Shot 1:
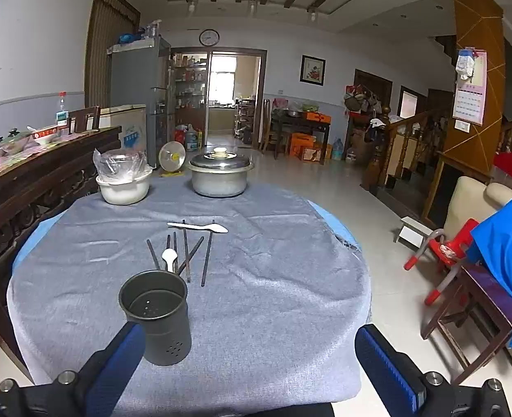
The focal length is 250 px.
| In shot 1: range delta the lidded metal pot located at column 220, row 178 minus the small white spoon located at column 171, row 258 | 28.1 centimetres |
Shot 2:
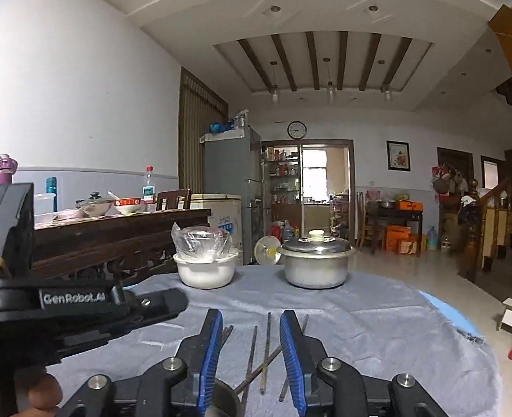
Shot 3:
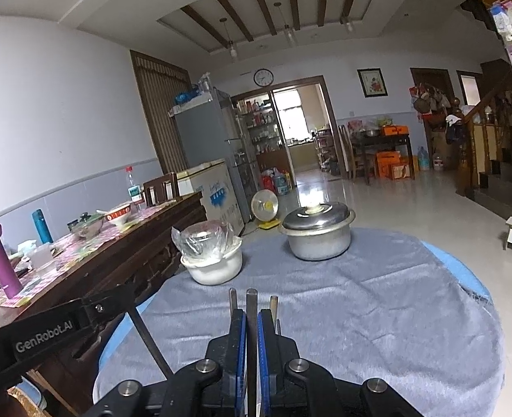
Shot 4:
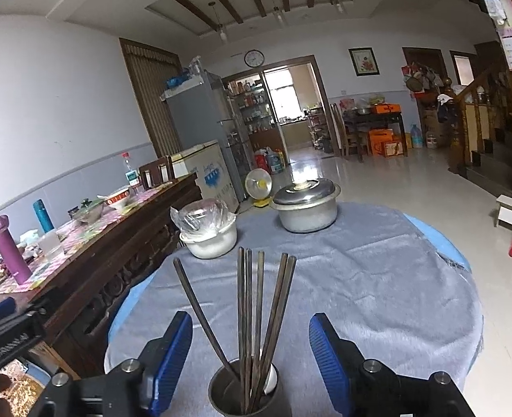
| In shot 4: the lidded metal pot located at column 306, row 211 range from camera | 68.6 centimetres |
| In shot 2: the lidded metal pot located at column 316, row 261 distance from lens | 59.8 centimetres |
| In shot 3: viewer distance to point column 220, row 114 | 298.5 centimetres |
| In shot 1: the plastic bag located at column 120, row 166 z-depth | 64.2 centimetres |
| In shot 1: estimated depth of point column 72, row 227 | 54.4 centimetres |
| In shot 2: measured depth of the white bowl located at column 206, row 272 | 61.6 centimetres |
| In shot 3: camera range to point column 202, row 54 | 359.1 centimetres |
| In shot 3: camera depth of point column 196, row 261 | 63.7 centimetres |
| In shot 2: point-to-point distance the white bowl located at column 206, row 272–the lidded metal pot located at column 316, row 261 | 27.8 centimetres |
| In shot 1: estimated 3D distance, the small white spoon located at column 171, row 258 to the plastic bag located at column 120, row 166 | 36.0 centimetres |
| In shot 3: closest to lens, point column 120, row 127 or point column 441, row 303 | Point column 441, row 303 |
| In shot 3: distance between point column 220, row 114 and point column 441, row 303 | 305.2 centimetres |
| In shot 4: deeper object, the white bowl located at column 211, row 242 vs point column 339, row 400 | The white bowl located at column 211, row 242 |
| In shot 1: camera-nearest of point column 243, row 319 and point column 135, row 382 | Point column 135, row 382 |
